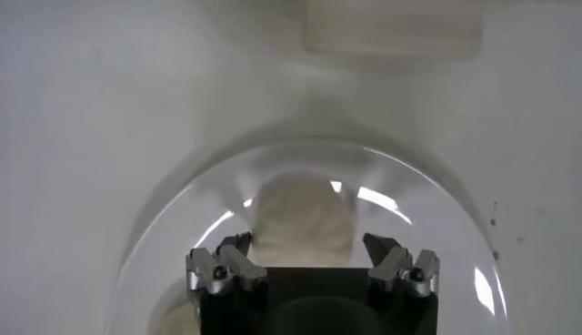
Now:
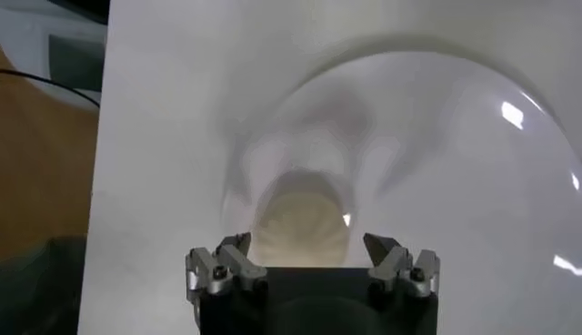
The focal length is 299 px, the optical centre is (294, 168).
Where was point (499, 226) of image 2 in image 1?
hidden
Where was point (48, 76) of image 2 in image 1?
out of view
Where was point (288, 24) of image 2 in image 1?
[171, 115]
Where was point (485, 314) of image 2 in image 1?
out of view
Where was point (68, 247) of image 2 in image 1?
out of view
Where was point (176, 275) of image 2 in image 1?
out of view
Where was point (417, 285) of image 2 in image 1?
on the gripper
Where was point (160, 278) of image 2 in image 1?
out of view
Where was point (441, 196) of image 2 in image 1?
hidden
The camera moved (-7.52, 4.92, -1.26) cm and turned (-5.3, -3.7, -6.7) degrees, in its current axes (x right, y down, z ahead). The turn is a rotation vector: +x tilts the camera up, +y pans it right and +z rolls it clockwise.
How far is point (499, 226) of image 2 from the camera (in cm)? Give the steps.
Same point in image 1: hidden, so can't triangulate
Depth by eye ≈ 27.0 cm
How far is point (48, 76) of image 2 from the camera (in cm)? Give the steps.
Same point in image 1: out of view, so can't triangulate
Depth by eye ≈ 75.2 cm
